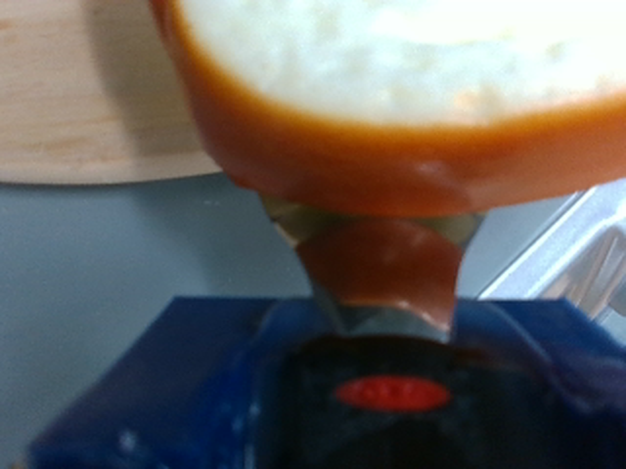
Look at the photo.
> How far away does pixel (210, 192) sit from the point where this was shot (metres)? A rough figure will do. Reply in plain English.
From the lens, pixel (210, 192) is about 0.14 m away.
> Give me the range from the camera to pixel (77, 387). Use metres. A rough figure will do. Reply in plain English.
The range from the camera to pixel (77, 387) is 0.12 m.
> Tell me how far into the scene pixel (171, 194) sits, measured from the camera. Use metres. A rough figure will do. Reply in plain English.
Looking through the camera, pixel (171, 194) is about 0.13 m away.
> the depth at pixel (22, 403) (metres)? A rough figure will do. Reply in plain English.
Pixel (22, 403) appears at a camera distance of 0.12 m.
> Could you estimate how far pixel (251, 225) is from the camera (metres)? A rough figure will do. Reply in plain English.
The camera sees pixel (251, 225) at a depth of 0.13 m.
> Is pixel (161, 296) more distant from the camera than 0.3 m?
No
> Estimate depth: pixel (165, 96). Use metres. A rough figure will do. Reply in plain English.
The scene depth at pixel (165, 96) is 0.12 m.
